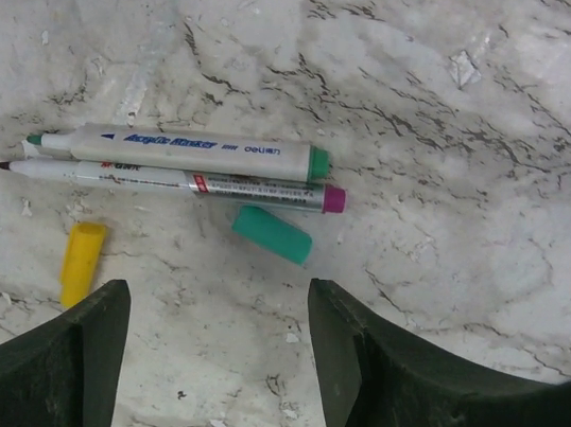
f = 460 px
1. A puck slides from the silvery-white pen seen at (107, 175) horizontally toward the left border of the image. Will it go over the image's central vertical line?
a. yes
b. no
b
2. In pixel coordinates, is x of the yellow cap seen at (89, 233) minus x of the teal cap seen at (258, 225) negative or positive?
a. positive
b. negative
b
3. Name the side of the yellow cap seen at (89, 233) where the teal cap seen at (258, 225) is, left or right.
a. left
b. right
b
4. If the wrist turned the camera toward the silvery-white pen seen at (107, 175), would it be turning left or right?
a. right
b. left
b
